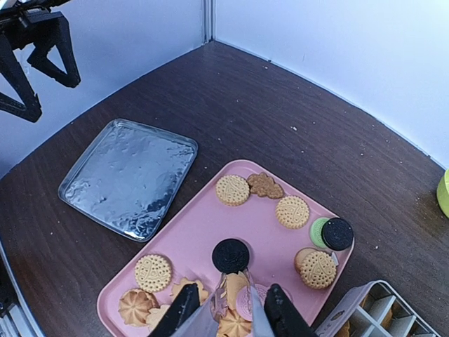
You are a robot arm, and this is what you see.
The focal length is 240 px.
(1) In image coordinates, is the white divided plastic box at <365, 319> located right or left of the tan cookie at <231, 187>?
A. left
B. right
Solution: B
(2) Could the fingertips reach the square foil tray at <123, 182> by traveling at most 22 inches in a straight line?
A. Yes
B. No
Solution: A
(3) Which way does the tan cookie need to move relative to the camera to reach the white divided plastic box at <365, 319>, farther or closer?
A. farther
B. closer
Solution: B
(4) Getting the white divided plastic box at <365, 319> to the pink tray at <187, 240> means moving it which way on screen, right or left?
A. left
B. right
Solution: A
(5) In the camera frame, which vertical direction should the end effector take to move toward the white divided plastic box at <365, 319>: up or down?
A. up
B. down
Solution: B
(6) Against the white divided plastic box at <365, 319> as a reference, what is the depth of the pink tray at <187, 240> relative to the camera? Choose farther or closer.
A. closer
B. farther
Solution: B
